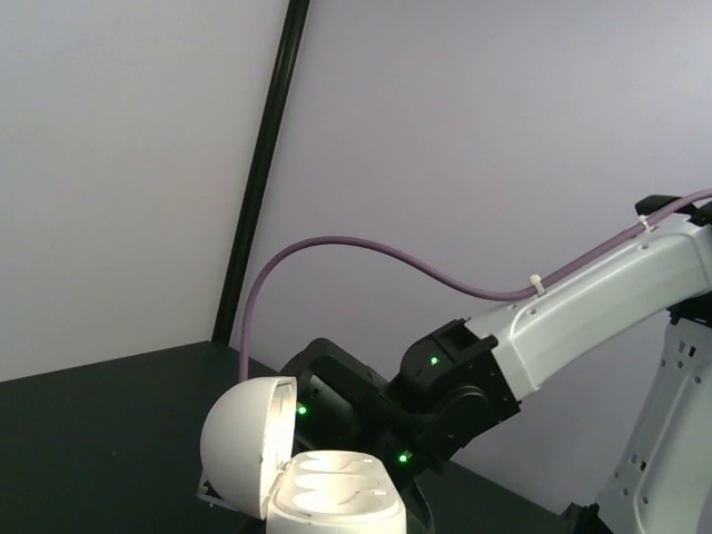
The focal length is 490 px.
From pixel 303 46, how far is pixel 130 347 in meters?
0.651

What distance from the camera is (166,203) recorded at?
32.02 inches

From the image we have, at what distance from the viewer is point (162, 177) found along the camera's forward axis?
79.1cm

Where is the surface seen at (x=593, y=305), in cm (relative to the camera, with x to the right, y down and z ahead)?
(16.7, 2.7, 34.7)

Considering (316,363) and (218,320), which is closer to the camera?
(316,363)

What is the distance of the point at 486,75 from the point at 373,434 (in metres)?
0.637

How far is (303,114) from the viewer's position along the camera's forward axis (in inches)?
36.92

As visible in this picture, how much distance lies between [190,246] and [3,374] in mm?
357

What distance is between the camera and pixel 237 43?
2.746 ft

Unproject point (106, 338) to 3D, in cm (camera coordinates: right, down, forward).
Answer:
(-42.1, 12.1, 79.2)

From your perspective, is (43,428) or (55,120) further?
(55,120)

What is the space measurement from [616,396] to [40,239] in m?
0.847

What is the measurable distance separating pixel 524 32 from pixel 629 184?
0.910 ft

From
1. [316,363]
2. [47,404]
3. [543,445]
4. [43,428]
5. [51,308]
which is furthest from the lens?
[543,445]

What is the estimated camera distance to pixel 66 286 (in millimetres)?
701

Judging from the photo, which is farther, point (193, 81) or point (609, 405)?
point (193, 81)

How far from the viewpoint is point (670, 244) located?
34.5cm

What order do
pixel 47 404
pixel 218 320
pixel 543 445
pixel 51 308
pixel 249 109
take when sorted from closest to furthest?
pixel 47 404 < pixel 51 308 < pixel 543 445 < pixel 249 109 < pixel 218 320

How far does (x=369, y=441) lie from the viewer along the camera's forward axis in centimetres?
34.3

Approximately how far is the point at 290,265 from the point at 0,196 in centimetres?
49.7

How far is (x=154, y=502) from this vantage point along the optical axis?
0.501 metres

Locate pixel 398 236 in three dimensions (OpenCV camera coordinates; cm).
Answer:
(7.4, -5.3, 85.1)

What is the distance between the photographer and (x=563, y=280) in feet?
1.186
